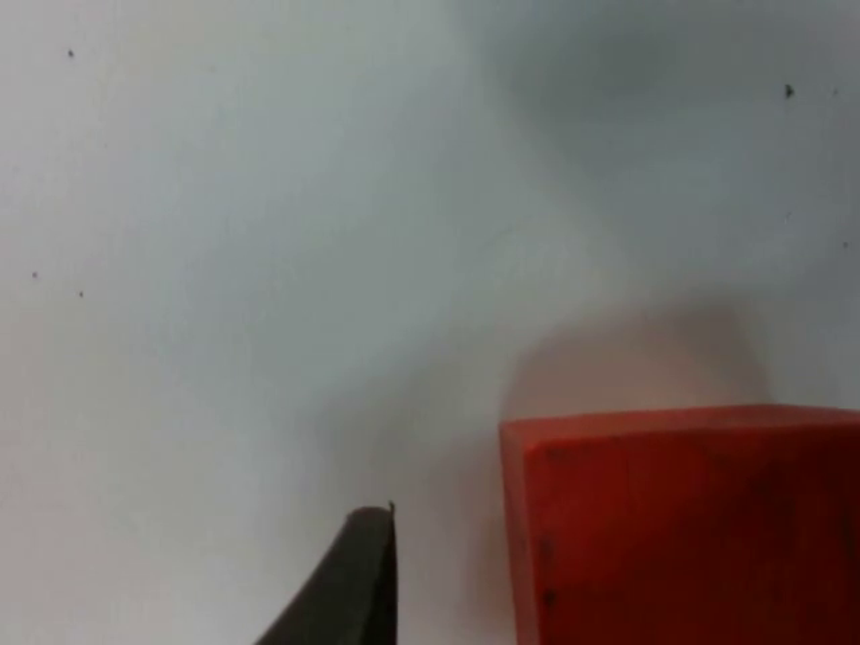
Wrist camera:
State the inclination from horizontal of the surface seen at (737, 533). 2°.
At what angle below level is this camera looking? 84°.
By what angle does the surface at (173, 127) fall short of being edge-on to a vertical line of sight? 90°.
